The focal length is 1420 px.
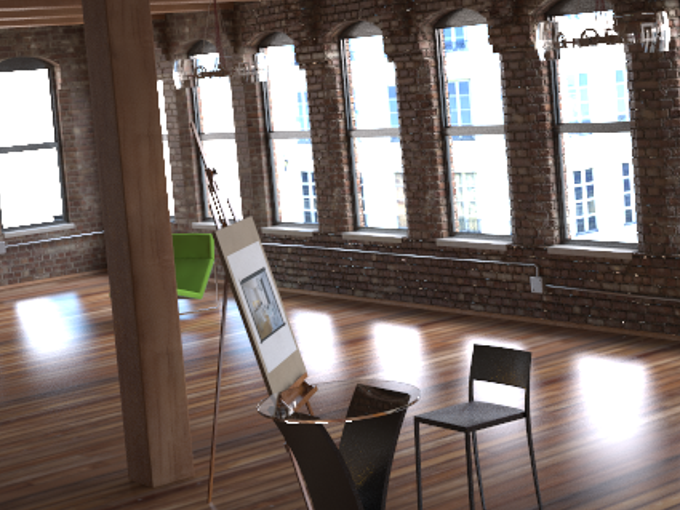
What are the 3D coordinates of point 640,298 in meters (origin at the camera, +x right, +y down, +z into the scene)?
(2.44, 0.35, 11.47)

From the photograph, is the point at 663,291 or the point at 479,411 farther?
the point at 663,291

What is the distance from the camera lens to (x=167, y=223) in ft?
27.5

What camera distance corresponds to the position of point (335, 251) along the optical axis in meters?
14.7

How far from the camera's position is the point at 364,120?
14347 mm

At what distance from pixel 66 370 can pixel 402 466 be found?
4.65 meters

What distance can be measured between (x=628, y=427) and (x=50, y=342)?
6.59m

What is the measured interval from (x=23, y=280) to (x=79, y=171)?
1.56 metres

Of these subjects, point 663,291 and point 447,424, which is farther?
point 663,291

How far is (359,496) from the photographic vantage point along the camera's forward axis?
20.2 ft

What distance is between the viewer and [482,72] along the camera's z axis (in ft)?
42.2

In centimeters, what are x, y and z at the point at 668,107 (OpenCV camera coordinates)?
(258, -116, 1103)

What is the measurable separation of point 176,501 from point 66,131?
10.7m

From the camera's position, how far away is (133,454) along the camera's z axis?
856 centimetres

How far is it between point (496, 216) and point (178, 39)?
5322 millimetres

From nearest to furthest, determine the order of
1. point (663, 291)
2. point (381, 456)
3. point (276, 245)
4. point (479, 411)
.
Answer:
point (381, 456), point (479, 411), point (663, 291), point (276, 245)

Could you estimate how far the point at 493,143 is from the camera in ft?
42.2

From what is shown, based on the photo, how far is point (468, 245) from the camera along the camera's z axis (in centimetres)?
1308

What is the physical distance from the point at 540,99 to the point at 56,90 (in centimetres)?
800

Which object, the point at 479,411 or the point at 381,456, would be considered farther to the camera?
the point at 479,411

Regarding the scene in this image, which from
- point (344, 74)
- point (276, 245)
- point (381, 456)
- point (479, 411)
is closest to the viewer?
point (381, 456)

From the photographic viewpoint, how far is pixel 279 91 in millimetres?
15453

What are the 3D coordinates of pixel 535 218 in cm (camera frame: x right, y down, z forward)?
(171, -32, 1233)
